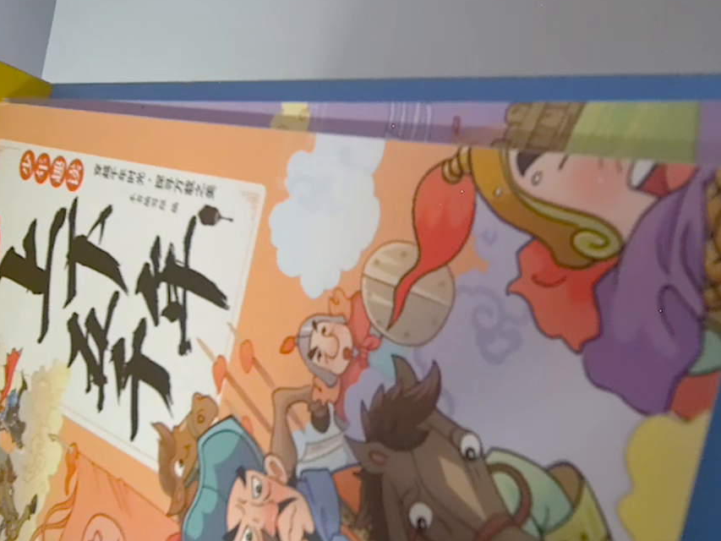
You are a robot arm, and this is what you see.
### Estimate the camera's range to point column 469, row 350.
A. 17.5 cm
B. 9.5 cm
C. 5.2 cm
B

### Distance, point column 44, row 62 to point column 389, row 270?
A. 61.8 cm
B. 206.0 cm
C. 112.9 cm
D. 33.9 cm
A

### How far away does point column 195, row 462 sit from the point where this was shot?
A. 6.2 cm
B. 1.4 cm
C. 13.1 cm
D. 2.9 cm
C

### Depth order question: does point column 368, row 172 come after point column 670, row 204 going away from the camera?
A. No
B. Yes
B

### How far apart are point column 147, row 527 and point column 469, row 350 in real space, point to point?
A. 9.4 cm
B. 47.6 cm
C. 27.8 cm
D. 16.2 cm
A

